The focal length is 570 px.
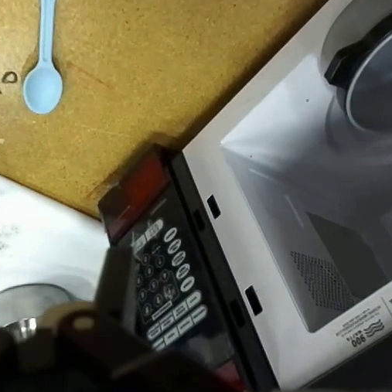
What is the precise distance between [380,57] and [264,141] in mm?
131

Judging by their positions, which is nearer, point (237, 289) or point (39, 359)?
point (39, 359)

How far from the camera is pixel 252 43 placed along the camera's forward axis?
51.7 centimetres

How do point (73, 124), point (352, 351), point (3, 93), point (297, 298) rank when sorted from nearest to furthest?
point (352, 351), point (297, 298), point (3, 93), point (73, 124)

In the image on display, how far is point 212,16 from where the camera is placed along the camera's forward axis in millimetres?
483

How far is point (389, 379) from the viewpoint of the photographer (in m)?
0.370

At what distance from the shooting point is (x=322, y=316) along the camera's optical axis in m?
0.439

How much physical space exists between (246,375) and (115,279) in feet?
0.972

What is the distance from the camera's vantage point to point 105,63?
48.5 centimetres

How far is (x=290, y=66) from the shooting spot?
48.5 cm

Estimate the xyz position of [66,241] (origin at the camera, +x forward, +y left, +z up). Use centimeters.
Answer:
(64.4, 14.7, -5.2)

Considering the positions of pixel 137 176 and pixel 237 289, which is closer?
pixel 237 289

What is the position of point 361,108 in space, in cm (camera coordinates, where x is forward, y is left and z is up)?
(47.1, -13.6, 7.2)

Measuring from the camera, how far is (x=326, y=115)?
21.10 inches

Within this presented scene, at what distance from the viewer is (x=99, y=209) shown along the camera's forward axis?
579 millimetres

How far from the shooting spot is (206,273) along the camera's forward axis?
456 mm

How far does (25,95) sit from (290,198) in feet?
0.876

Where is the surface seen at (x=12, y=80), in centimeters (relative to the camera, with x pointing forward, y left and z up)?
(46.9, 15.2, 9.6)

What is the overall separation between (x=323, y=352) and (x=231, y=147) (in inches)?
8.32

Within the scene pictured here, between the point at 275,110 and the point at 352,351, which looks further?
the point at 275,110

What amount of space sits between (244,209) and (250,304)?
0.266 ft

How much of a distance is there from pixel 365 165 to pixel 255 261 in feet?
0.729

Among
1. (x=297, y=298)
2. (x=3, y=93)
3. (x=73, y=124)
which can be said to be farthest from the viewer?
(x=73, y=124)
